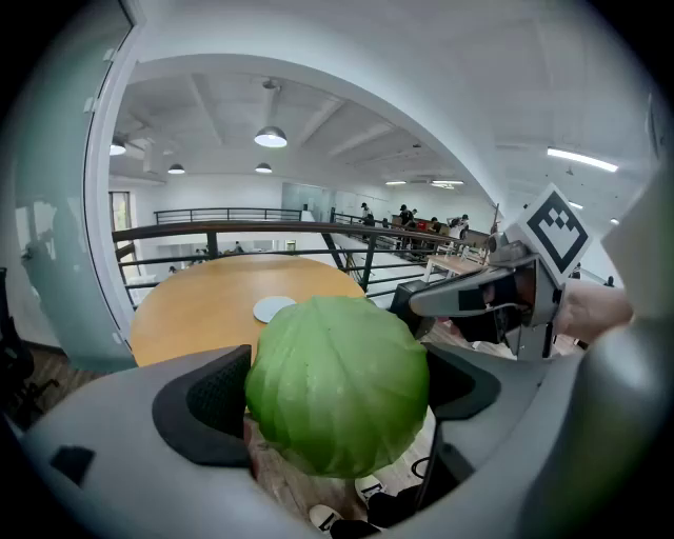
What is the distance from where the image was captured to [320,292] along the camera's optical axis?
2.239 feet

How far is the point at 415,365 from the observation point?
0.279 feet

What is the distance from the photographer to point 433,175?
5.058 metres

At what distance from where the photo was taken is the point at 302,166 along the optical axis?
5.853 m

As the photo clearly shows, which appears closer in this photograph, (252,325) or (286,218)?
(252,325)

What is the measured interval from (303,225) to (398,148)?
5297 millimetres

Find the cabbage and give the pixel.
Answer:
(337, 384)

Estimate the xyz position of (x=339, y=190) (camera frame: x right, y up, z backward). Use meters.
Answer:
(0.128, 3.647, -6.913)

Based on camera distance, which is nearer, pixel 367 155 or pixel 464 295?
pixel 464 295

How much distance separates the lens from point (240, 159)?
463.6 centimetres

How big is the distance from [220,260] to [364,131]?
527.4cm

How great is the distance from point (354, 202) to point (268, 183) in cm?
399.0

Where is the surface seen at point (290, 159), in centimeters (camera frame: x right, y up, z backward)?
(-187.1, 438.1, -550.1)

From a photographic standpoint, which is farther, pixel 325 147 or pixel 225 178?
pixel 325 147

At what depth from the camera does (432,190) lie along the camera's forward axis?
18.867 feet

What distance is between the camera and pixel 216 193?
15.564ft

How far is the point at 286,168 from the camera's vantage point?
5624 millimetres

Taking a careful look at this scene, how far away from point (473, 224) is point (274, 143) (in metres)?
6.726
